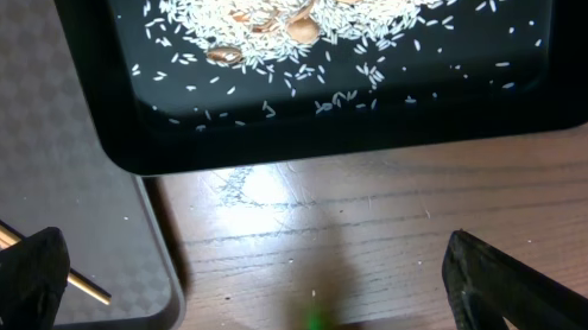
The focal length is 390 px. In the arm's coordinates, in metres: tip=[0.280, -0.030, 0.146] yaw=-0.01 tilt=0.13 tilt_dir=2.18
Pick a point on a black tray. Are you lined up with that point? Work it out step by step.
Black tray: pixel (567, 73)
Going straight down, the gripper lands at: (270, 99)
Error right in the picture ≈ 0.162 m
Error up in the picture ≈ 0.024 m
Picture right, in the arm's axes = (cos(yaw), sin(yaw)) = (cos(-0.01), sin(-0.01)) = (1.000, -0.010)
Picture up, in the arm's axes = (-sin(yaw), cos(yaw)) = (0.010, 1.000)
Move = error right * picture right + error up * picture up = 0.162 * (1.000, -0.010) + 0.024 * (0.010, 1.000) = (0.162, 0.022) m
Target = tip + move = (0.280, -0.030) + (0.162, 0.022) = (0.442, -0.008) m
Length of the move = sqrt(0.162^2 + 0.022^2) = 0.163 m
Lined up (within 0.02 m)? 0.163 >= 0.02, so no
